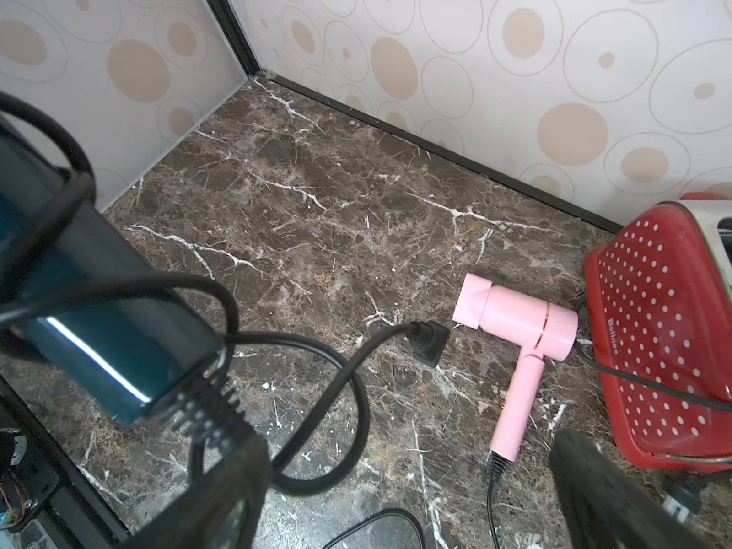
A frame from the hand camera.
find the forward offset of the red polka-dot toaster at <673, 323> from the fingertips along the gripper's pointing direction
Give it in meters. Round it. 0.19m
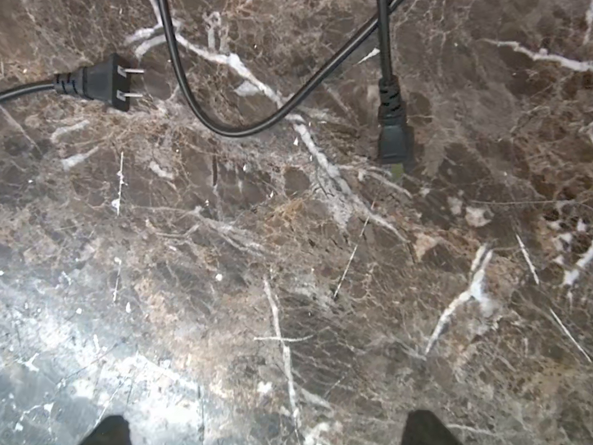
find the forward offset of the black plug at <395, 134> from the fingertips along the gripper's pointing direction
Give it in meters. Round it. 0.16m
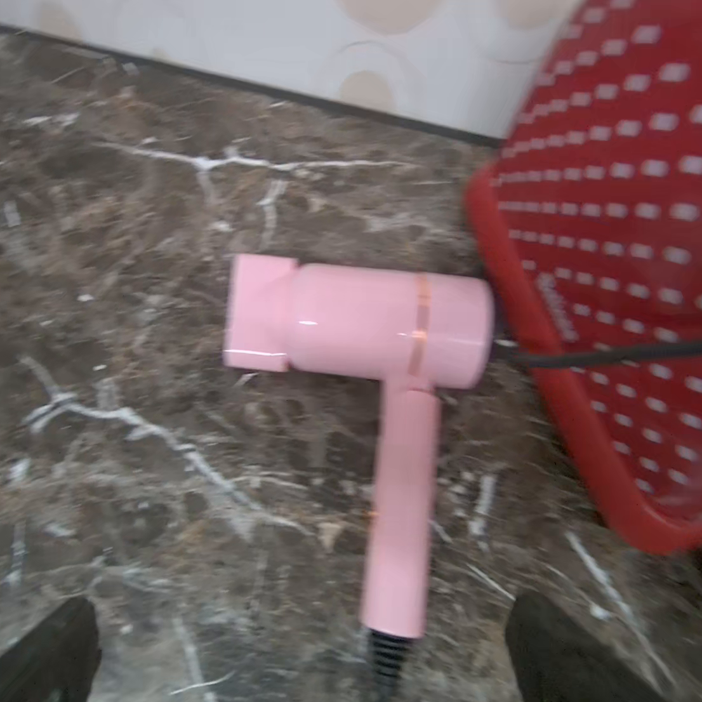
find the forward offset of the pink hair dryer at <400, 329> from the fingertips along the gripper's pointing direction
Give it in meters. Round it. 0.17m
